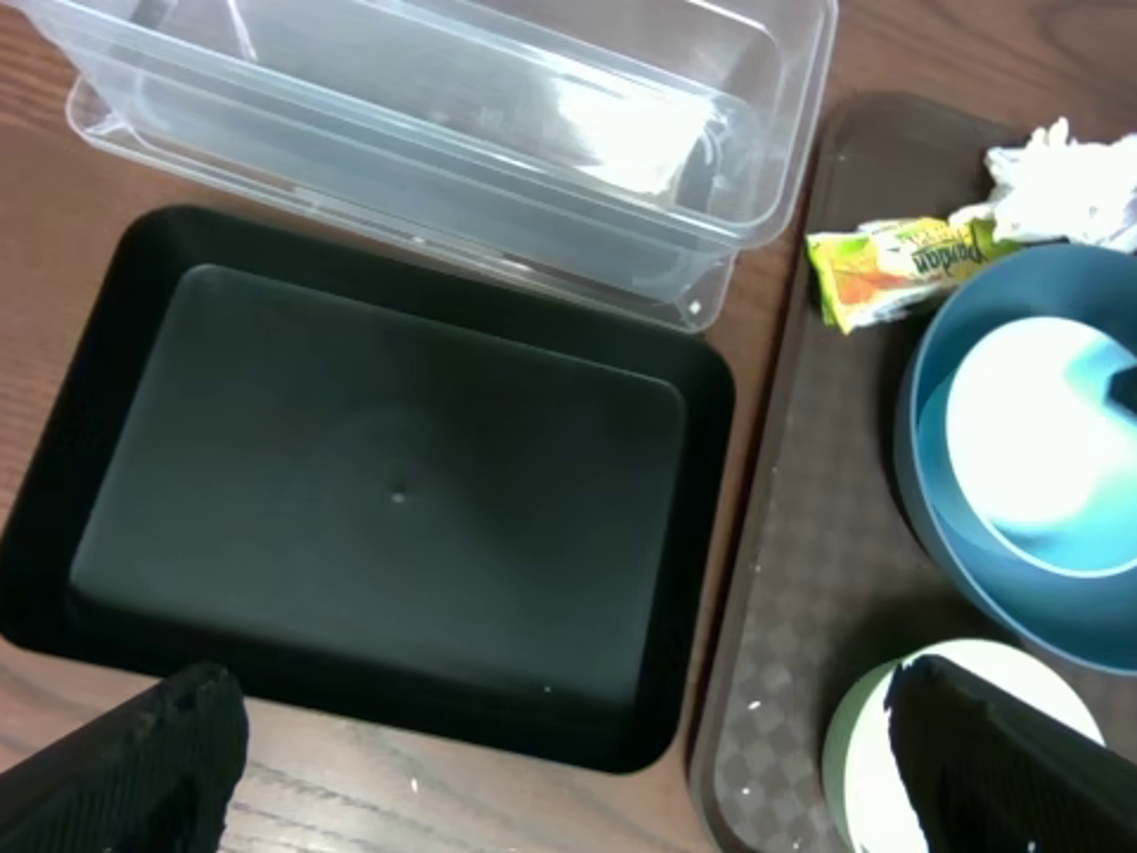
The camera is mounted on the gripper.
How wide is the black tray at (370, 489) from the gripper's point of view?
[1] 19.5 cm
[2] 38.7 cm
[1] 19.5 cm
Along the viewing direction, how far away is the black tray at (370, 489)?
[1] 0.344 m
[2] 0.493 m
[1] 0.344 m
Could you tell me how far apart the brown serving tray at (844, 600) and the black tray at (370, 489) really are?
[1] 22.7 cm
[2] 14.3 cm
[1] 22.7 cm
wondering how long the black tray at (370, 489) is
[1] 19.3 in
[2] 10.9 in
[2] 10.9 in
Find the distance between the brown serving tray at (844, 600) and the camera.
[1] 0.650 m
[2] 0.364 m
[2] 0.364 m
